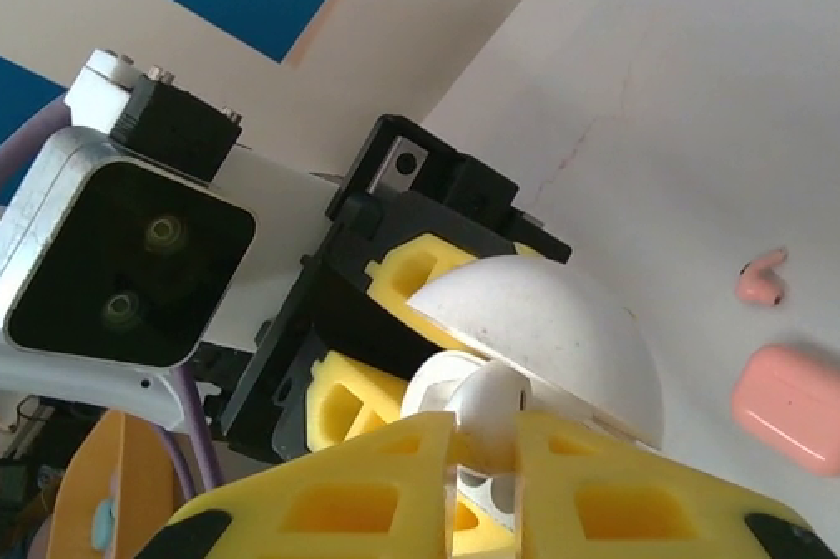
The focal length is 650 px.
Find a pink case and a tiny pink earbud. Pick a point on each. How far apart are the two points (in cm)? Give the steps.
Pink case: pixel (796, 402), depth: about 28.8 cm
Tiny pink earbud: pixel (757, 282), depth: about 33.1 cm
Gap in the image plane: about 4.8 cm
Depth gap = 33.1 - 28.8 = 4.3 cm
Total distance = sqrt(gap in the image plane^2 + depth gap^2) = sqrt(4.8^2 + 4.3^2) = 6.4 cm
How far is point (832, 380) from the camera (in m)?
0.284
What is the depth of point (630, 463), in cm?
7.3
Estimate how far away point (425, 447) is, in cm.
7.7
